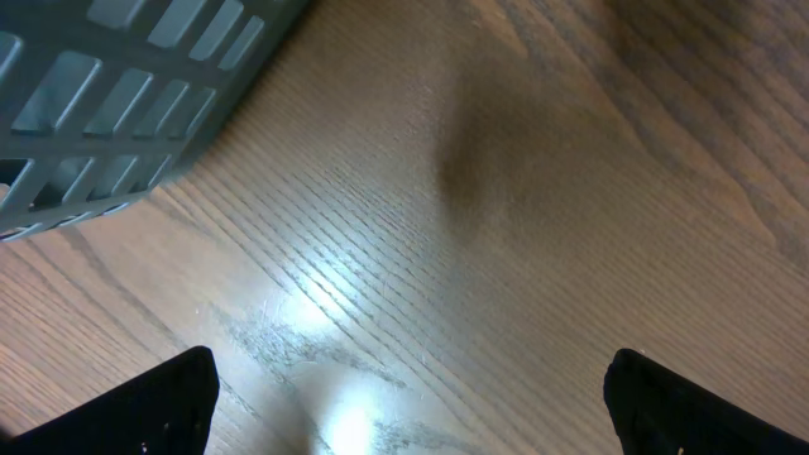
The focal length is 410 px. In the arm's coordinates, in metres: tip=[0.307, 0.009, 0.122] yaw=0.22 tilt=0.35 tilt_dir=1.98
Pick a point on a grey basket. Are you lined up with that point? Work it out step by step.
Grey basket: at (128, 71)
Going straight down, the gripper lands at: (424, 262)
Offset right in the image: about -0.089 m
Offset up in the image: about 0.078 m
Image right, in the arm's axes = (cos(yaw), sin(yaw)) = (cos(0.22), sin(0.22)) = (0.976, 0.218)
Image up, in the arm's axes = (-sin(yaw), cos(yaw)) = (-0.218, 0.976)
Move = offset right * image right + offset up * image up = -0.089 * (0.976, 0.218) + 0.078 * (-0.218, 0.976) = (-0.104, 0.057) m
New position = tip + move = (0.307, 0.009) + (-0.104, 0.057) = (0.203, 0.066) m
Length of the move = sqrt((-0.104)^2 + 0.057^2) = 0.119 m
Lined up (within 0.02 m)? 0.119 >= 0.02, so no
